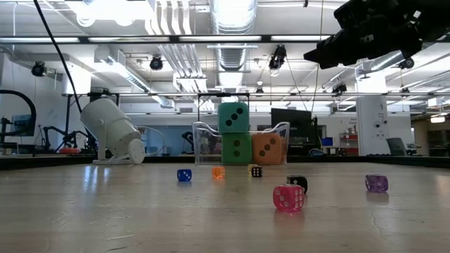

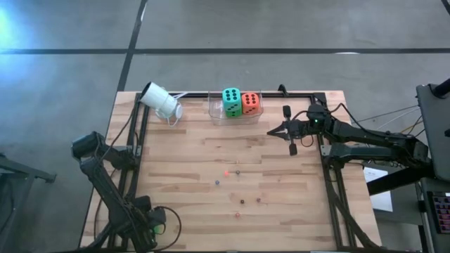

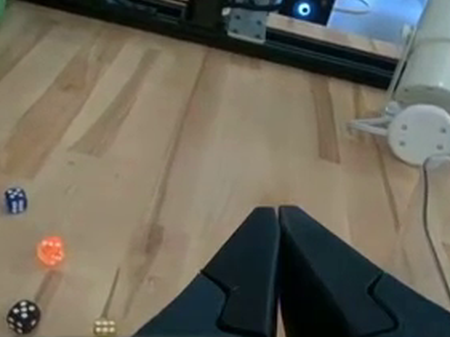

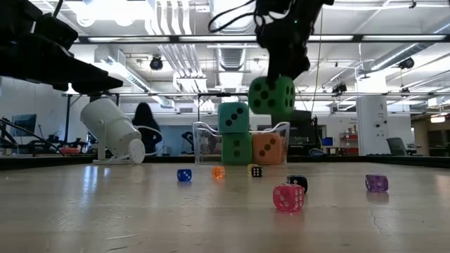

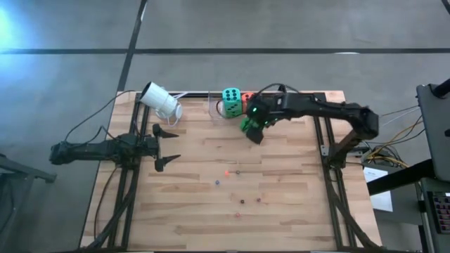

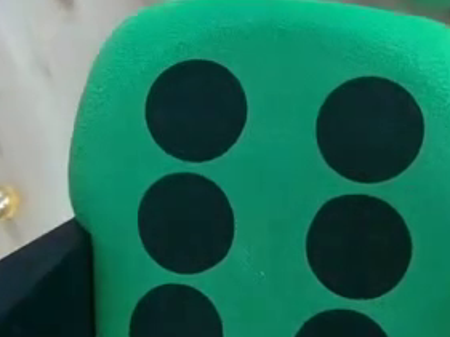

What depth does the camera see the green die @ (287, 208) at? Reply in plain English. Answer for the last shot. Depth: 0.082 m.
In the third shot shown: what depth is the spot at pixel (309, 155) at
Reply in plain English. About 0.527 m from the camera.
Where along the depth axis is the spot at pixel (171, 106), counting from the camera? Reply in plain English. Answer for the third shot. Roughly 0.548 m.
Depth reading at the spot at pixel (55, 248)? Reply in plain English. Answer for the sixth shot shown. It's roughly 0.086 m from the lens.
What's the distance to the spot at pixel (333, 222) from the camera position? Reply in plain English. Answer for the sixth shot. I'd say 0.081 m.
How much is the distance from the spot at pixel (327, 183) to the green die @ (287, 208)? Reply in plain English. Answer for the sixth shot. I get 0.007 m.
